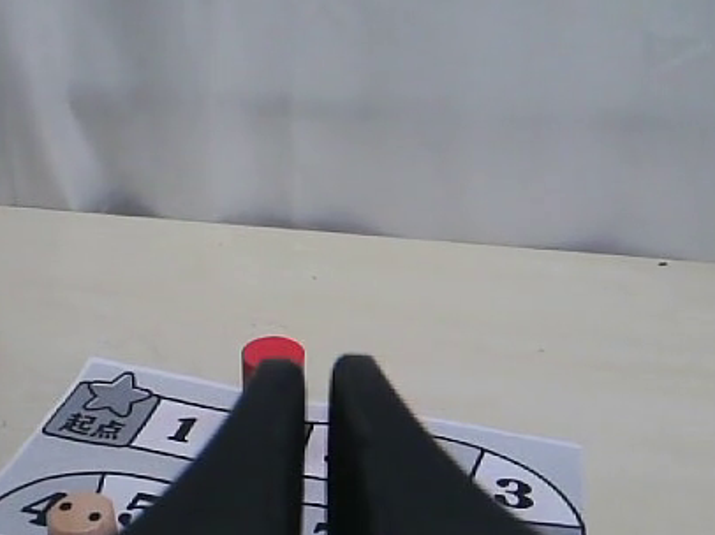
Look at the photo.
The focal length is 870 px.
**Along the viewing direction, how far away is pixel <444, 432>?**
about 50.0 cm

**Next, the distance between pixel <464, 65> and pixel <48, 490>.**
about 43.9 cm

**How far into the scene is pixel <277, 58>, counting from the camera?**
about 70.2 cm

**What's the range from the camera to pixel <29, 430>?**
about 48.4 cm

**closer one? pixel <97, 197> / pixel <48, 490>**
pixel <48, 490>

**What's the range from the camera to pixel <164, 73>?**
about 71.7 cm

